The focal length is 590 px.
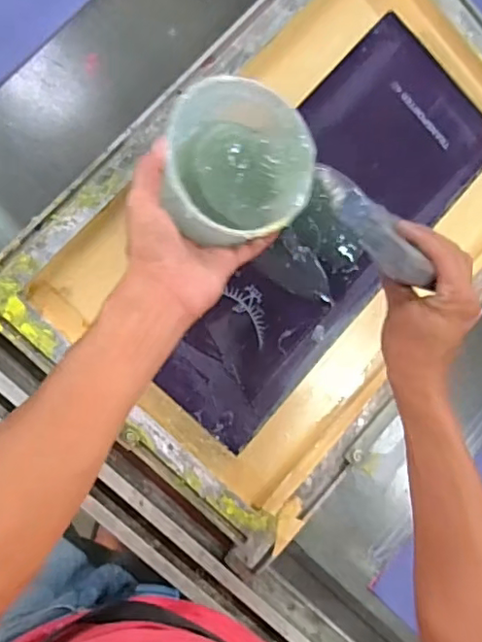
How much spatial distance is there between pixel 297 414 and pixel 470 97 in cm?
42.1

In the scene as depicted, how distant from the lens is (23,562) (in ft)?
1.151

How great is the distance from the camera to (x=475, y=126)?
28.61 inches

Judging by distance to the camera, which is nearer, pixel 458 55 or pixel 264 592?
pixel 264 592

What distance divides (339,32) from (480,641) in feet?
2.027

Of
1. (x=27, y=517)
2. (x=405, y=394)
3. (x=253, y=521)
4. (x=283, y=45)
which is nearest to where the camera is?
(x=27, y=517)

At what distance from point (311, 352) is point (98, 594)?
0.346 meters

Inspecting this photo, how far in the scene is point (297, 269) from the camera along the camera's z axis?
659 mm

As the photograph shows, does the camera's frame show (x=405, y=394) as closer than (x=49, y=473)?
No

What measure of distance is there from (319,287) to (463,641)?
0.380m

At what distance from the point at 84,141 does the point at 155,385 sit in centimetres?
26.3

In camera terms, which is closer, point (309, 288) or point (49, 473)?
point (49, 473)

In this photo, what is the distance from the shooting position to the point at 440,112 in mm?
712

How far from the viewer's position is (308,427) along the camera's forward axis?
2.135 ft

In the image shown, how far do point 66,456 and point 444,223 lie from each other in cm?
52.5

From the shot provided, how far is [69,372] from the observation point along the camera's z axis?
1.277ft

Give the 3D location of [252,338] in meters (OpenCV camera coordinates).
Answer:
(0.012, 0.021, 0.645)

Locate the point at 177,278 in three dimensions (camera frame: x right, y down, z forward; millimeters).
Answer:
(-47, -30, 433)

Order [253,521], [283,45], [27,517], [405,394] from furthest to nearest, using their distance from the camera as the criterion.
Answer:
1. [283,45]
2. [253,521]
3. [405,394]
4. [27,517]

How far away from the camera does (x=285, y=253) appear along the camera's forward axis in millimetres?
655

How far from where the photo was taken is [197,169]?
1.579 ft

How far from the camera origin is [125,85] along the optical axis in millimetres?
636

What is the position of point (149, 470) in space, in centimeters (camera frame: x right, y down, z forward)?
(-9.7, 15.8, 60.2)
